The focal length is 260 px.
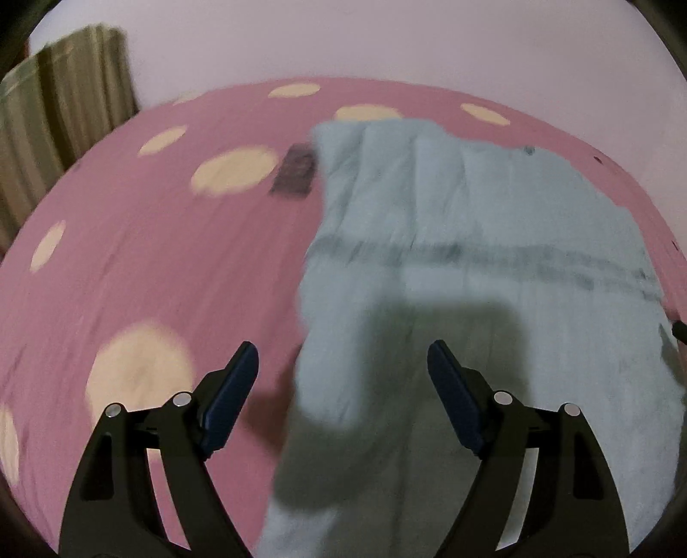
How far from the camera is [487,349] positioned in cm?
13.6

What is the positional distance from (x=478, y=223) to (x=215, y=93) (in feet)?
2.448

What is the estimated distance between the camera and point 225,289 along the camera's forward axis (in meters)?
0.184

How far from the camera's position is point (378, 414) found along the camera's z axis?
11.7 cm

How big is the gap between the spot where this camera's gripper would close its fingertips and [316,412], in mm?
35

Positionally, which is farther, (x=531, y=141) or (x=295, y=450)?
(x=531, y=141)

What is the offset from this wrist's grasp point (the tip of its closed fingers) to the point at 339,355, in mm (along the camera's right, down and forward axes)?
(-2, 3, 0)

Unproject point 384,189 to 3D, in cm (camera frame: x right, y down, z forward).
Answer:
(3.7, -8.1, 22.5)

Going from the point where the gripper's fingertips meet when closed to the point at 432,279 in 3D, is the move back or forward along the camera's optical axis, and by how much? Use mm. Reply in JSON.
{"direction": "forward", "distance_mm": 36}

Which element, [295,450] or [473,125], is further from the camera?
[473,125]

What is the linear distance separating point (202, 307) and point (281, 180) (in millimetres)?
160

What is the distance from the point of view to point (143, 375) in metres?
0.140

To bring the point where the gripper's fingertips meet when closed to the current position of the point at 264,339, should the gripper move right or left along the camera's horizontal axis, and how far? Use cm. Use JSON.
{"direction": "left", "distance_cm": 5.1}

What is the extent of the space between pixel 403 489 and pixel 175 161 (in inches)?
17.65

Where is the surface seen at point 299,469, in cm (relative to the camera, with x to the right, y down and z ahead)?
(-2.2, 9.3, 10.5)

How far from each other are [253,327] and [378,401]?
0.312 ft

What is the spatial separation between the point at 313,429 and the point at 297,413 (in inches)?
0.44

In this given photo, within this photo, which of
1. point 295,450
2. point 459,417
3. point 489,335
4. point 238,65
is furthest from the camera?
point 238,65

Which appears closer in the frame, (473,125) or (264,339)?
(264,339)

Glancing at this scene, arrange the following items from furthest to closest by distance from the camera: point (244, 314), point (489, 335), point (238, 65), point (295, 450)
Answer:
1. point (238, 65)
2. point (244, 314)
3. point (489, 335)
4. point (295, 450)

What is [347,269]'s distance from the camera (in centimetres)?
16.6

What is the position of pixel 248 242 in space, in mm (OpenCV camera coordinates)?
(-80, -33, 213)

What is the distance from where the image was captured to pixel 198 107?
0.468 m

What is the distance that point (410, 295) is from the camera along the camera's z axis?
157 mm

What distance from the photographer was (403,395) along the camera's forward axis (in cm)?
12.3

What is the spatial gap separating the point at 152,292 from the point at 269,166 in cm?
18.9

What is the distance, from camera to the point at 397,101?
16.63 inches
